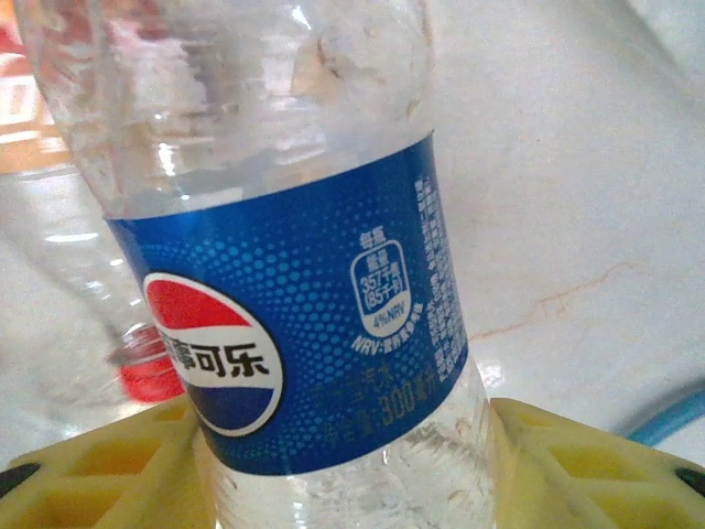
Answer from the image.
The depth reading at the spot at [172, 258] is 6.1 cm.
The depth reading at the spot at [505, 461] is 8.1 cm.
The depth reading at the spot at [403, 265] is 6.7 cm.
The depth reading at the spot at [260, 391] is 6.5 cm.
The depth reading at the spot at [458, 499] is 7.6 cm.
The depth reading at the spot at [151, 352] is 14.7 cm.
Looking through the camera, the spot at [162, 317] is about 6.7 cm away.
